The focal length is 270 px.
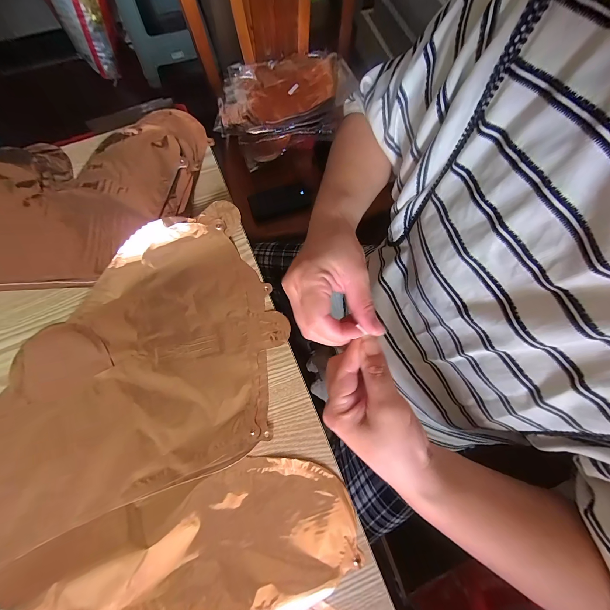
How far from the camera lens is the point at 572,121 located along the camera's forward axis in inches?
6.14

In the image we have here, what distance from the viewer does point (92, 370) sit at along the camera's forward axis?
29.2 cm

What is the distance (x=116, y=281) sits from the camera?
31.0 centimetres

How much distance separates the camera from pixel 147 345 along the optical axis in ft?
0.973

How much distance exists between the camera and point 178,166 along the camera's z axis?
36.2 centimetres

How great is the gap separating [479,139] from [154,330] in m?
0.347

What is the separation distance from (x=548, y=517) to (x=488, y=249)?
219 mm

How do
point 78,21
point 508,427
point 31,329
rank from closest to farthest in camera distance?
point 508,427 < point 31,329 < point 78,21

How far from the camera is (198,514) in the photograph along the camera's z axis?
0.830 ft

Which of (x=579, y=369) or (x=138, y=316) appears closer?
(x=579, y=369)

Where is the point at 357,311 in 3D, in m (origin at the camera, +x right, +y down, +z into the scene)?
(0.043, 0.005, 0.225)

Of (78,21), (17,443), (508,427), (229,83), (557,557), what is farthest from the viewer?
(78,21)

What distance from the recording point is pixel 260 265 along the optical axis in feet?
1.890

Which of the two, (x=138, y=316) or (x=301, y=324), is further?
(x=138, y=316)

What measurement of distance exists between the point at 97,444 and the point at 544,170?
1.430 ft

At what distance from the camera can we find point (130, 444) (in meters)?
0.274

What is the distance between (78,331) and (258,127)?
617 mm

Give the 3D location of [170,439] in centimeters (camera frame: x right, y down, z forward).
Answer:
(-13.5, 13.5, 27.4)

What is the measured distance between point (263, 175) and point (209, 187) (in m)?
0.413

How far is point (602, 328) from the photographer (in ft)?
0.512

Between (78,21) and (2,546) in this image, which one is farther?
(78,21)

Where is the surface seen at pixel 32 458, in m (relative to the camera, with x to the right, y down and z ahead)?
(-0.270, 0.152, 0.270)

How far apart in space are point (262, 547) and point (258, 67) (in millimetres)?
972
